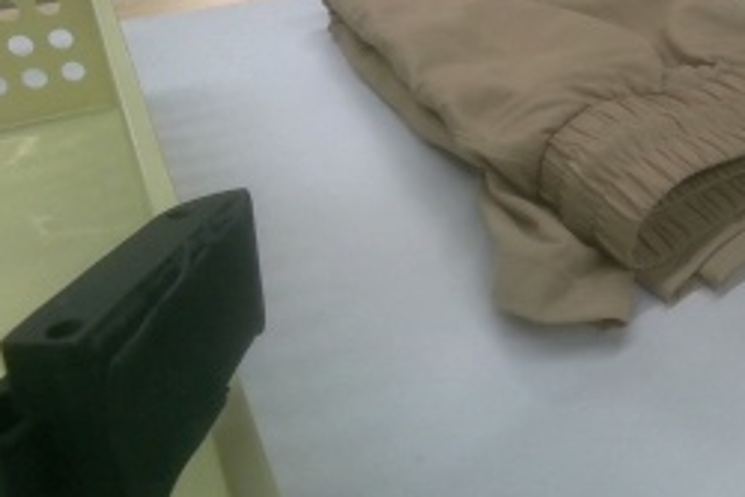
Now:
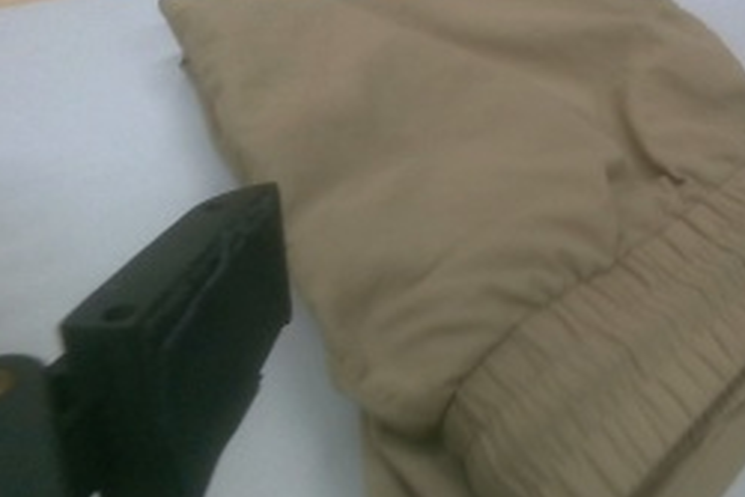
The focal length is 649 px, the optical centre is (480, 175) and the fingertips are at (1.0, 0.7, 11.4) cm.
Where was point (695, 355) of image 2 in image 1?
[728, 133]
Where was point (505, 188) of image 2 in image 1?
[575, 58]
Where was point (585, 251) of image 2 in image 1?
[638, 79]
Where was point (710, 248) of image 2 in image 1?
[738, 95]
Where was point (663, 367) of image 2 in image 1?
[702, 133]
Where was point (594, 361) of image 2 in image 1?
[650, 122]
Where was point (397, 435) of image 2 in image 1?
[509, 184]
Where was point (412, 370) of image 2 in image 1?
[517, 130]
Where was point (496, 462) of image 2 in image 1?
[581, 172]
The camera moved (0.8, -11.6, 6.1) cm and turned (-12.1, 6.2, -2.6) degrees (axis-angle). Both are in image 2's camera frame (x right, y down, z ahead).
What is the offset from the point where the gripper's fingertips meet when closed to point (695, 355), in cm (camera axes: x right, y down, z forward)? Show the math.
Same point in image 1: (728, 133)
Lens distortion: small
With the camera's turn undone = (728, 133) rotated by (12.1, -6.2, 2.6) degrees = (662, 5)
Shift in y = 5 - 355 = -350 px
Pixels from centre = 5 - 175 = -170 px
Depth = (focal length × move down - pixels from centre × move ahead) / shift = (649 × (-11.6) - (-170) × 6.1) / (-350) = (-7528.4 - (-1037)) / (-350) = -6491.4 / (-350) = 18.5 cm
Right of the camera = (x - centre x) × depth / focal length = (695 - 480) × 18.5 / 649 = 6.1 cm
Down from the camera = (y - centre y) × depth / focal length = (355 - 175) × 18.5 / 649 = 5.1 cm
Offset = (right, down, depth) - fingertips = (6.1, 5.1, 18.5) - (1.0, 0.7, 11.4) = (5.1, 4.4, 7.1) cm
Would closing now pinch that exact spot? no
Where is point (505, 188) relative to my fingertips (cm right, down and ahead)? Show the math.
Same point in image 1: (575, 58)
Lens distortion: small
With the camera's turn undone = (575, 58) rotated by (12.1, -6.2, 2.6) degrees = (516, -86)
Shift in y = -86 - 188 = -274 px
Pixels from centre = -86 - 175 = -261 px
Depth = (focal length × move down - pixels from centre × move ahead) / shift = (649 × (-11.6) - (-261) × 6.1) / (-274) = (-7528.4 - (-1592.1)) / (-274) = -5936.3 / (-274) = 21.7 cm
Right of the camera = (x - centre x) × depth / focal length = (505 - 480) × 21.7 / 649 = 0.8 cm
Down from the camera = (y - centre y) × depth / focal length = (188 - 175) × 21.7 / 649 = 0.4 cm
Offset = (right, down, depth) - fingertips = (0.8, 0.4, 21.7) - (1.0, 0.7, 11.4) = (-0.2, -0.3, 10.3) cm
Would closing now pinch that exact spot? no
